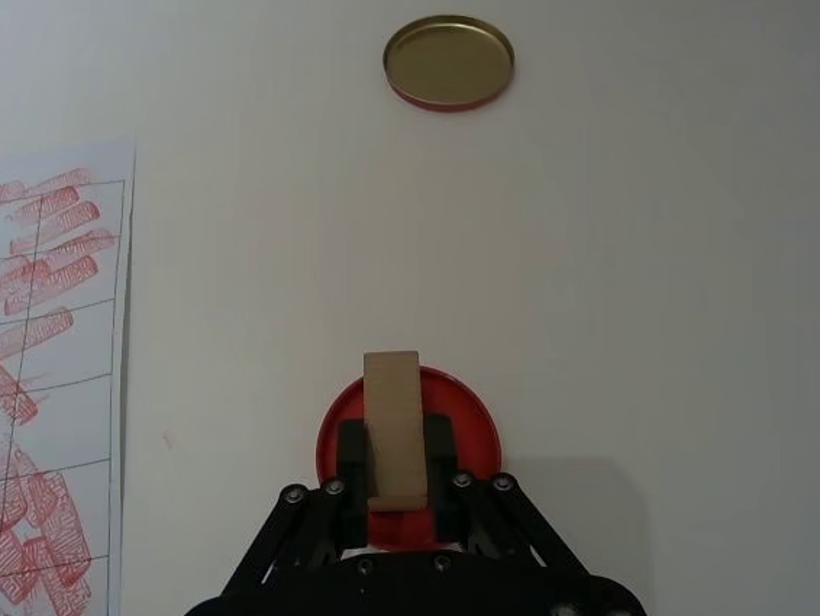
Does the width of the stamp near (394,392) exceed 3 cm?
no
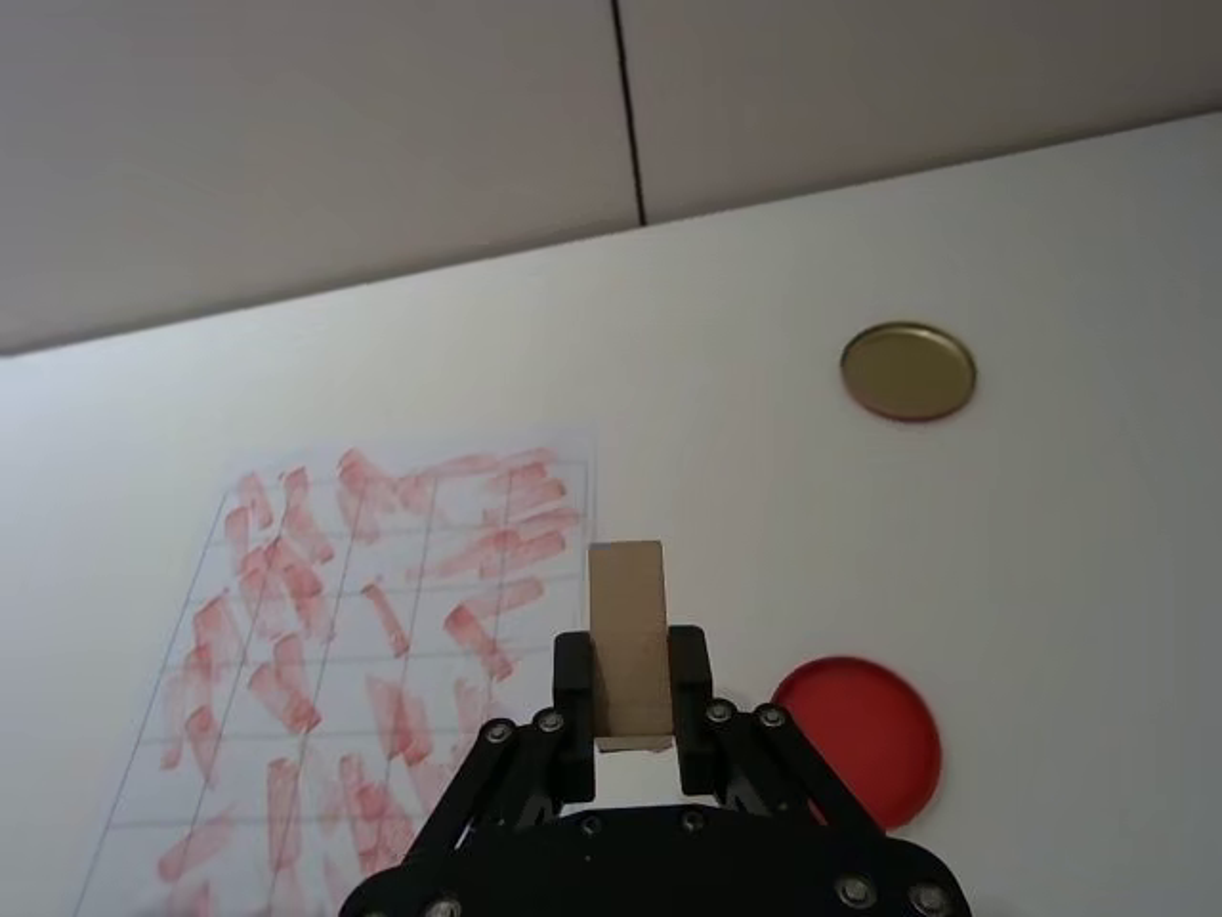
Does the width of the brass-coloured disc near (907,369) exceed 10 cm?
no
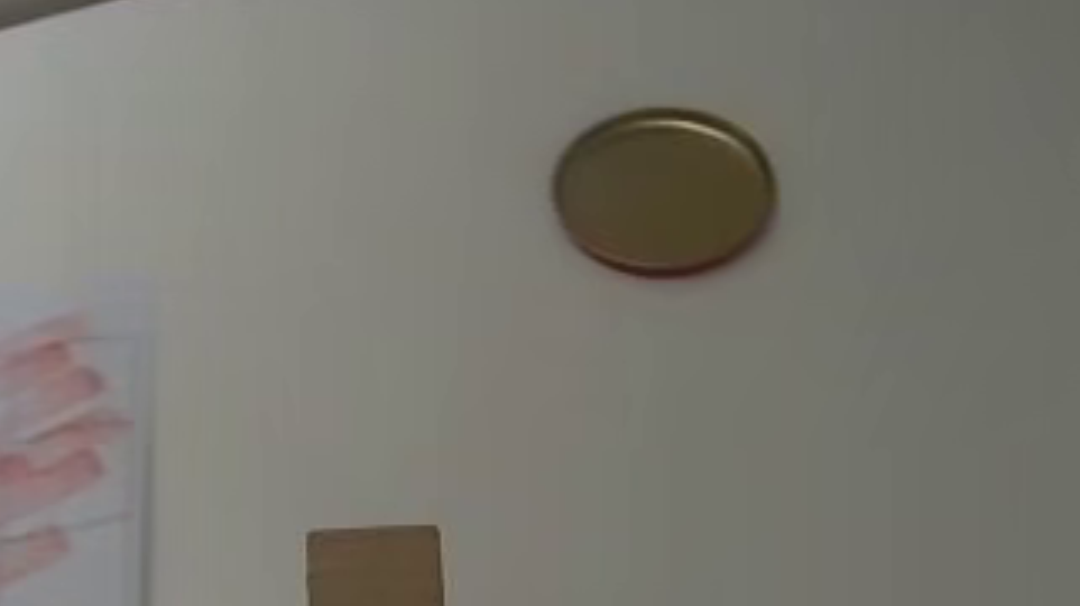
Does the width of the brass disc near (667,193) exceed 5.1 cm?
yes
